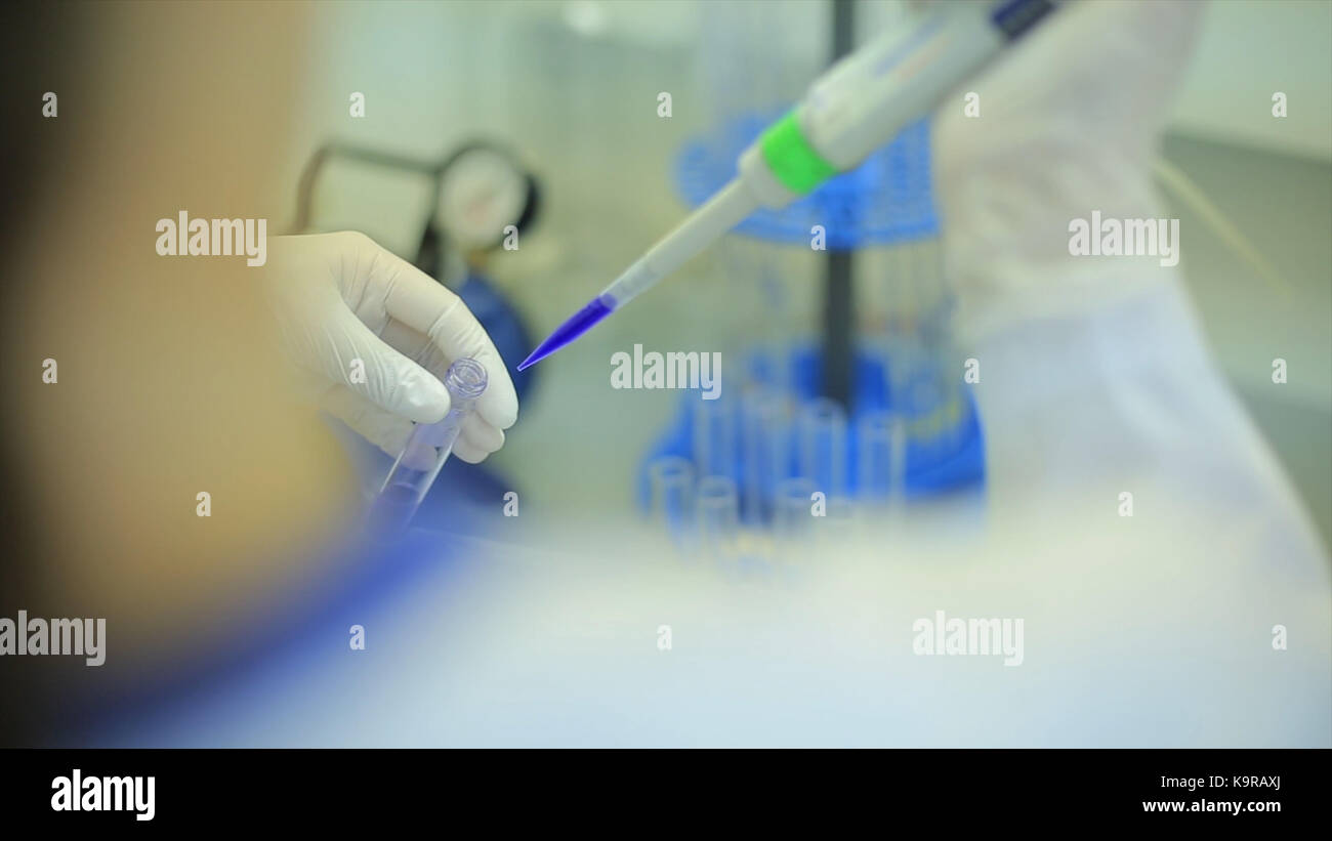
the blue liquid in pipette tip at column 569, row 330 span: 44 mm
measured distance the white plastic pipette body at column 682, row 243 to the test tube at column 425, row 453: 139 mm
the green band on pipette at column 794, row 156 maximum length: 28 mm
